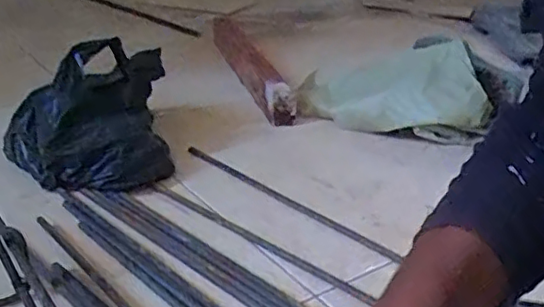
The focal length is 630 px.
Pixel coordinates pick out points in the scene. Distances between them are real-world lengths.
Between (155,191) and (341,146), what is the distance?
0.917 ft

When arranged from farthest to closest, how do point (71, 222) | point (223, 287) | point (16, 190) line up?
point (16, 190) > point (71, 222) > point (223, 287)

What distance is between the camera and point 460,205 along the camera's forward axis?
35.6 centimetres

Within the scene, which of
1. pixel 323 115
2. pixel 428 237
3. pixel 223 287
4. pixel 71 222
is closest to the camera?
pixel 428 237

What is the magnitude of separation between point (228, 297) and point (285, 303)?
53 millimetres

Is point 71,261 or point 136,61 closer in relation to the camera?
point 71,261

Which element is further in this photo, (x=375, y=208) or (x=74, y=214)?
(x=375, y=208)

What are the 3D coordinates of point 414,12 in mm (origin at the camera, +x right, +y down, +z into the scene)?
(309, -306, 1364)

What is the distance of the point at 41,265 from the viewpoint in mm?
582

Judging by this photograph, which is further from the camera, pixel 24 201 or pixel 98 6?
pixel 98 6

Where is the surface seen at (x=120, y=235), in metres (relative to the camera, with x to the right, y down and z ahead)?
(-0.155, 0.084, 0.645)

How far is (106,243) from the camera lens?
63.2cm

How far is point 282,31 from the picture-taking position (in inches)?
49.93

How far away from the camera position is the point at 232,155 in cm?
84.4

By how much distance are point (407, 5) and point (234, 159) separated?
0.73 meters

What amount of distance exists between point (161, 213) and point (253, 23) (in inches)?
25.40

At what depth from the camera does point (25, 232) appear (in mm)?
623

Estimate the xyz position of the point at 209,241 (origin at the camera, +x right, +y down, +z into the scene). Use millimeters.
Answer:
(-65, 92, 655)

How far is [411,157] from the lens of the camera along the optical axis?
84.2cm

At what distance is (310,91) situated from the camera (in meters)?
0.95

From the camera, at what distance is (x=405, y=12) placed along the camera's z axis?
4.500 ft

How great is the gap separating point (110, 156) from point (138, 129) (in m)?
0.06

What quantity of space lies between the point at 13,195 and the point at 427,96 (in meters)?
0.53
